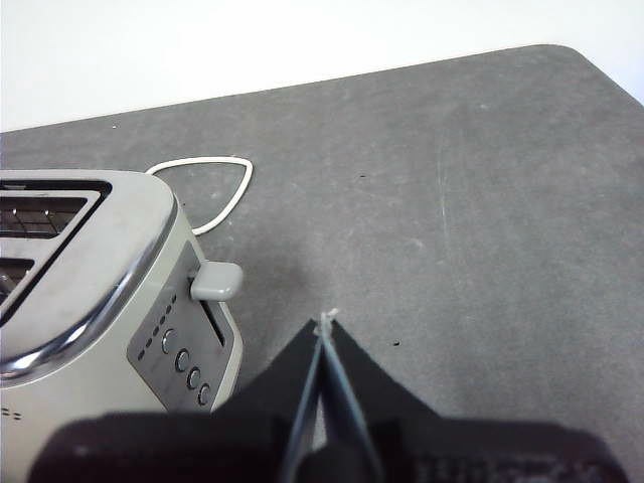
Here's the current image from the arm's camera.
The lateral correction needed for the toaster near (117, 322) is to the left.
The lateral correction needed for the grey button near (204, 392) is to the left.
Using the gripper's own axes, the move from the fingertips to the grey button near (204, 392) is 3.3 inches to the left, 5.2 inches down and 5.1 inches forward.
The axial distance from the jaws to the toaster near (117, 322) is 3.0 inches.
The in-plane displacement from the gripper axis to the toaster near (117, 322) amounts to 4.0 inches to the left and 1.7 inches down.
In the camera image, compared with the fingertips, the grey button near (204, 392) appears lower.
